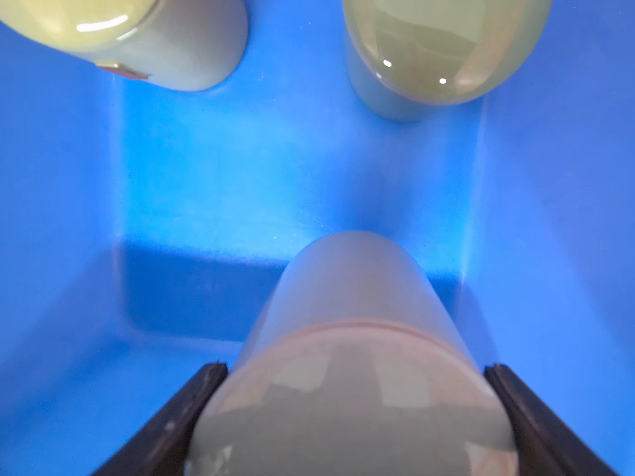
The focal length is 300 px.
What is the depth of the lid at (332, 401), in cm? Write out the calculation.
True span ~ 6.7 cm
Endpoints: (209, 401), (499, 401)
Span in pixels = 499 - 209 = 290 px
Depth = focal length * true span / span in pixels = 300 * 6.7 / 290 = 6.9 cm
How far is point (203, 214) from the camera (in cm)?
21.0
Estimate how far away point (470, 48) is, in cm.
11.5
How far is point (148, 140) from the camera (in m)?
0.201
